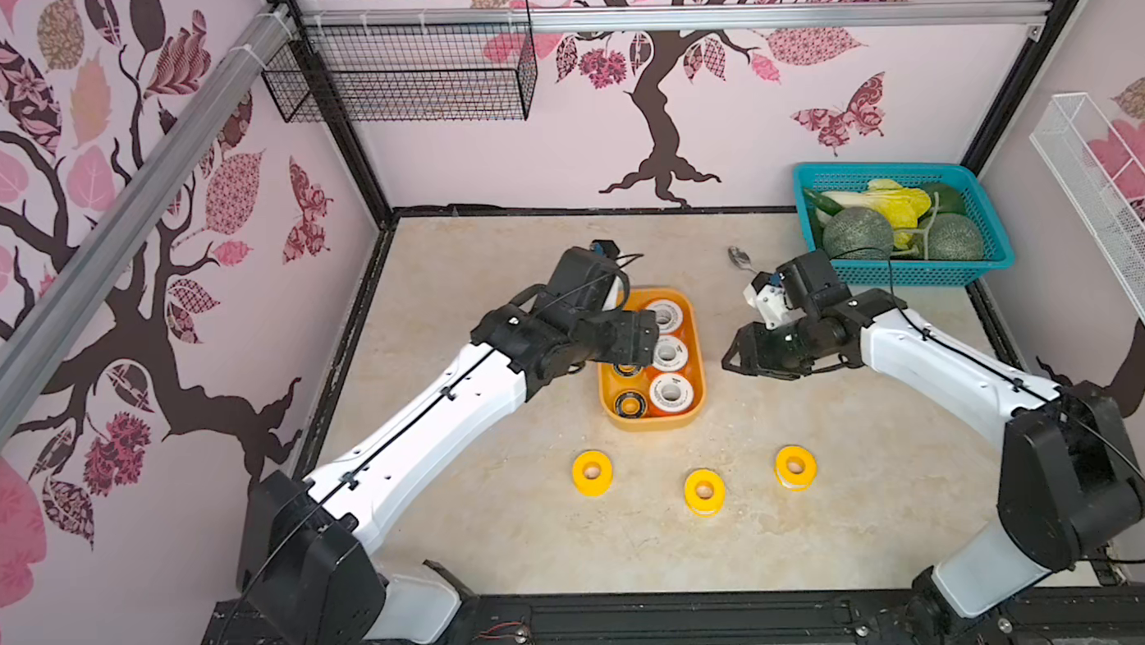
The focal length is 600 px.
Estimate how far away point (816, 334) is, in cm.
68.0
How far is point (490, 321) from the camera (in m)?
0.559
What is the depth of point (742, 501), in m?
0.862
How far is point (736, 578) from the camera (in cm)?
80.0
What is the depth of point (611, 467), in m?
0.870
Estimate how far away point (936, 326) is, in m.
1.059
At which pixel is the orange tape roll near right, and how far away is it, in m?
(669, 393), 0.929 m
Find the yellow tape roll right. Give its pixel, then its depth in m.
(795, 466), 0.888 m
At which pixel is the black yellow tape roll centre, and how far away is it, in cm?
(633, 403), 94.4 cm
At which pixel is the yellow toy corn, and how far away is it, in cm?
(904, 208), 110.9 cm
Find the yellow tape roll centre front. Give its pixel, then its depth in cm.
(712, 505), 84.8 cm
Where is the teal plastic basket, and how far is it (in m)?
(997, 254), 1.044 m
